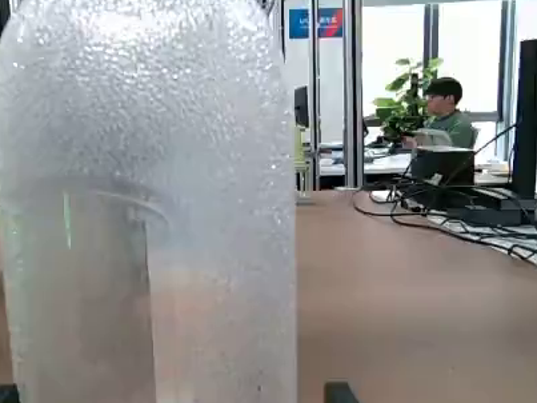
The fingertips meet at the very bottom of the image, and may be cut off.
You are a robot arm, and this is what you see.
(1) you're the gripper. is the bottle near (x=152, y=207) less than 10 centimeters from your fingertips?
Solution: Yes.
